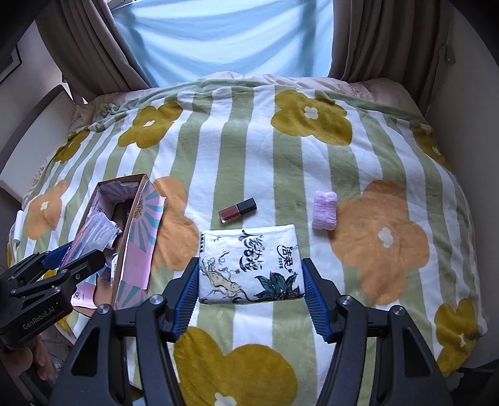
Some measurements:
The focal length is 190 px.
Would the rolled purple cloth located at (325, 210) appear on the left or right if this photo were shown unmirrored? Format: JSON -> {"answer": "right"}
To grab the cardboard box located at (137, 250), should the gripper move toward the right or left side of the image? Format: JSON -> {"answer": "left"}
Suppose a sound pulse were emitted from the camera. Which would it hit sooner, the white tissue pack located at (249, 265) or the lipstick located at (238, 210)? Format: JSON -> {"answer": "the white tissue pack"}
Which side, left or right, should the arm veer to deliberately nudge the cardboard box located at (137, 250)? Format: JSON -> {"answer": "left"}
